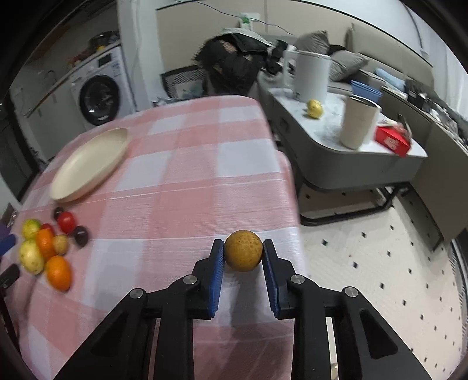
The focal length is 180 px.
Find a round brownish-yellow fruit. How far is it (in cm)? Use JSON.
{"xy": [243, 250], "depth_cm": 9.9}
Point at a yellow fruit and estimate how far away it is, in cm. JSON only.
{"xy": [314, 109], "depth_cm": 45.8}
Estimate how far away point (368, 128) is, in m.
0.318
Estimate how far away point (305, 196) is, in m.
0.717
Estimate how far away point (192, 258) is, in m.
0.128
